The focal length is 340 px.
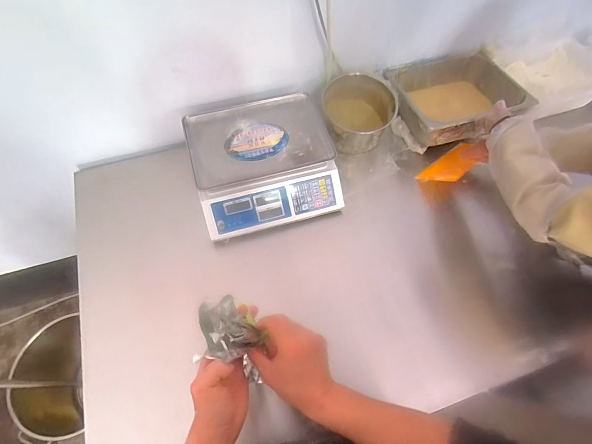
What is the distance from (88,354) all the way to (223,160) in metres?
0.496

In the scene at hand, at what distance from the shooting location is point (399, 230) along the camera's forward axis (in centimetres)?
99.8

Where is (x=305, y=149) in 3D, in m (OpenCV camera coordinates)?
(0.022, -0.174, 0.807)

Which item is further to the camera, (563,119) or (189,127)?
(563,119)

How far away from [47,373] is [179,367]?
676mm

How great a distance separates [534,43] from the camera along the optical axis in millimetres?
1003

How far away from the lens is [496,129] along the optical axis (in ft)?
2.511

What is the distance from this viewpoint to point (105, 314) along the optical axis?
71.8 centimetres

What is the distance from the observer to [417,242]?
3.287 feet

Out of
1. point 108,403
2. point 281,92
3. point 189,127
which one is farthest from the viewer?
point 281,92

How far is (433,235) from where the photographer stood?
985mm

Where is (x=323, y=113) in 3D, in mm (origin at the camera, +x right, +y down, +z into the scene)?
(73, -286, 892)

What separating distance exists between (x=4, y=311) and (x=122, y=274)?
134.2cm

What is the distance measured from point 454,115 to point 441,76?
0.127 metres

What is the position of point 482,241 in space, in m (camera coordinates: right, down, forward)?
(0.518, 0.053, 0.938)

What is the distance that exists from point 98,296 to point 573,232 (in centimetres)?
91.7

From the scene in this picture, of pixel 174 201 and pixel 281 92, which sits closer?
pixel 174 201

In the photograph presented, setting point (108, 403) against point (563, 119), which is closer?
point (108, 403)

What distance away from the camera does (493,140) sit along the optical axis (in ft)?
2.519

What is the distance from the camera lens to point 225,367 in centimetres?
43.3

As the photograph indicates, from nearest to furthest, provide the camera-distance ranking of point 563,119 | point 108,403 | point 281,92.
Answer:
point 108,403 → point 281,92 → point 563,119

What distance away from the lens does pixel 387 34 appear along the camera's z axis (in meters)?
0.958

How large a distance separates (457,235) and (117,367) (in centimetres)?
91.3
